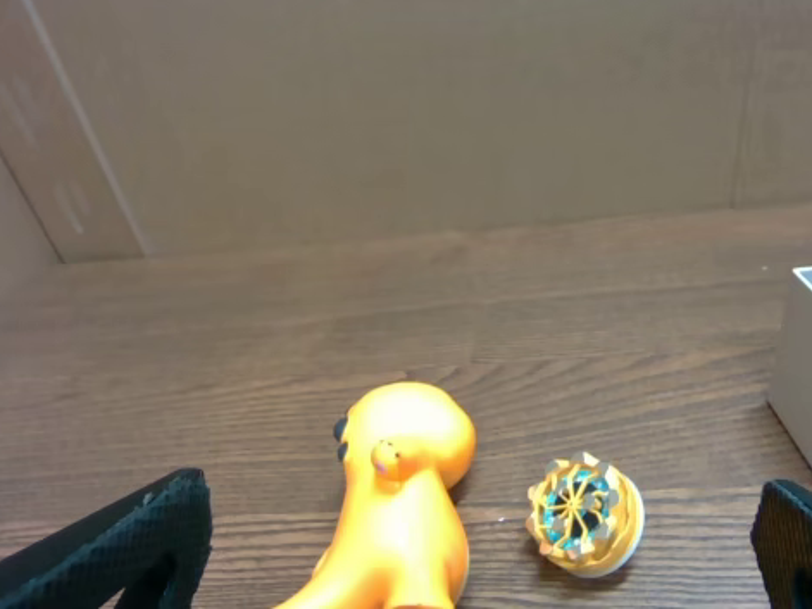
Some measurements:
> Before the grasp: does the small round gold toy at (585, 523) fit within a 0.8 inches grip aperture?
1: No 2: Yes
1: No
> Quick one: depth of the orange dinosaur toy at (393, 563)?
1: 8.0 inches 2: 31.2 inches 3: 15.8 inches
1: 8.0 inches
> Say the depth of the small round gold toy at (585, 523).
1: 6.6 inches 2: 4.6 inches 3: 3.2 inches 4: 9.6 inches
4: 9.6 inches
